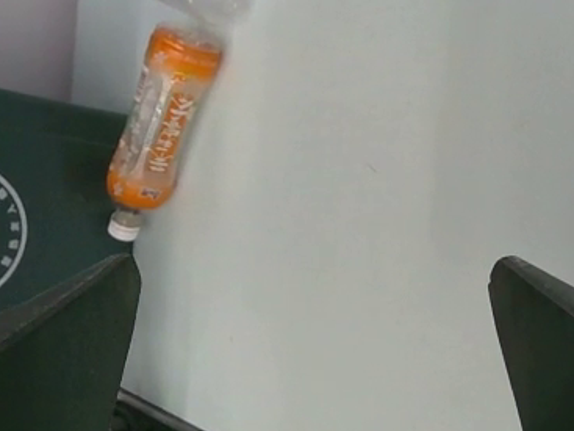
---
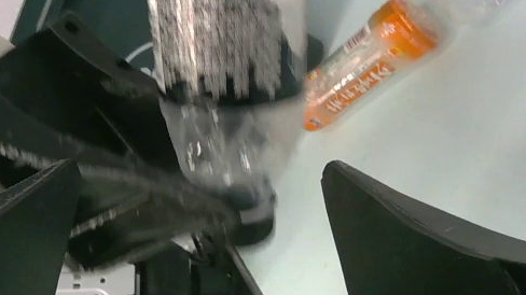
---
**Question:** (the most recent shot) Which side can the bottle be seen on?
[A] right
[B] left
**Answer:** [A] right

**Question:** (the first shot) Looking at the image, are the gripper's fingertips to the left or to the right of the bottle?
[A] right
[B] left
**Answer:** [A] right

